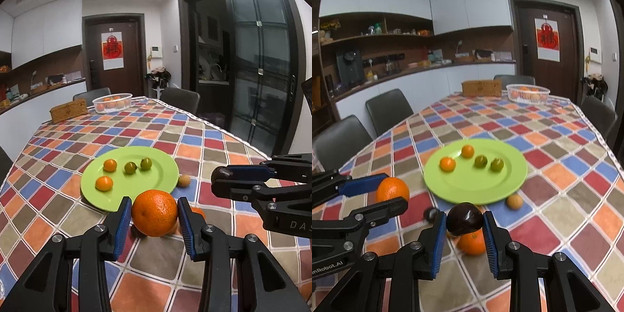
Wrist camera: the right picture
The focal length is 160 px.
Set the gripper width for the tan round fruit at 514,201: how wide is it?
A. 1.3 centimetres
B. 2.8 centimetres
B.
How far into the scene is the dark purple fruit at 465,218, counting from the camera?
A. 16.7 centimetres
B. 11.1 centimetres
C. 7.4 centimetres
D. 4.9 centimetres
B.
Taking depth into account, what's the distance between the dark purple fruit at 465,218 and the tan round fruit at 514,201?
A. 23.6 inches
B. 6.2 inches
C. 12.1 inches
B.
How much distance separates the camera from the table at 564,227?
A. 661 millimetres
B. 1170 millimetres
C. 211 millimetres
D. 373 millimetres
C.
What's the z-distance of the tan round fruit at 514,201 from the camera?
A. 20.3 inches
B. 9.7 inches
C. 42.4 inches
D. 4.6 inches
B.
